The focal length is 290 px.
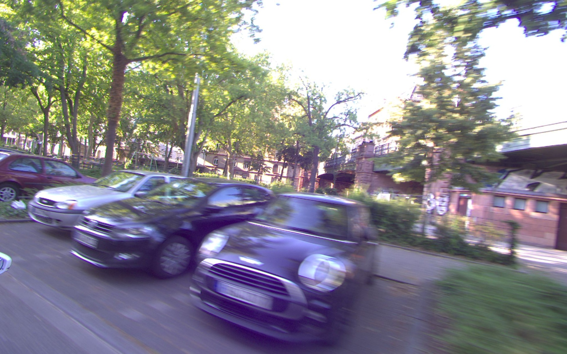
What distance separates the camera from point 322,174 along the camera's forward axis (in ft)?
193

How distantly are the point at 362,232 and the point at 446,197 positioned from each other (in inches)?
744

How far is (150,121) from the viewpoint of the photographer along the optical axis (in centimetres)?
2140

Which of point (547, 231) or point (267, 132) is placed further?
point (267, 132)

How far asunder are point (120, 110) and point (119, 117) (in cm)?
26

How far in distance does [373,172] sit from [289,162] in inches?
799

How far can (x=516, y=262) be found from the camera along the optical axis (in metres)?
8.69

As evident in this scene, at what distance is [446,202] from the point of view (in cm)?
1972

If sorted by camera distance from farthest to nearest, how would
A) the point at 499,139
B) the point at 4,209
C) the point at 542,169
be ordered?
the point at 542,169
the point at 499,139
the point at 4,209

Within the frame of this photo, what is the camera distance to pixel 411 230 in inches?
409

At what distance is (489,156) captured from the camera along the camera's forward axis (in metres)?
10.0

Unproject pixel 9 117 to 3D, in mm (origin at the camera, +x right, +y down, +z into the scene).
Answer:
(-35154, -8295, 37148)

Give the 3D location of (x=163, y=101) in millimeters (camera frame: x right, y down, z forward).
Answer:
(-7311, -4849, 17534)

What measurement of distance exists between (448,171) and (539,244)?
9.19 metres

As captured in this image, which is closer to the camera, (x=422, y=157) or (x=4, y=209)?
(x=4, y=209)

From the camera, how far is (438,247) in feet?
31.3

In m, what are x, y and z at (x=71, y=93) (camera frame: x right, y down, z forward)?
(-15.83, -6.52, 21.58)

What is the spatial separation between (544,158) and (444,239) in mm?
14260

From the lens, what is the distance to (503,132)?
8541 millimetres

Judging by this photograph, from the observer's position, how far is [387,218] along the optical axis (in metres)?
10.8

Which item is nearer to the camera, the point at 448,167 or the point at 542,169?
the point at 448,167

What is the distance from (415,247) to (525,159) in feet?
51.9

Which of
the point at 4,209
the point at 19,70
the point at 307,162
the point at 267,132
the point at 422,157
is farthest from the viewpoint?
the point at 307,162
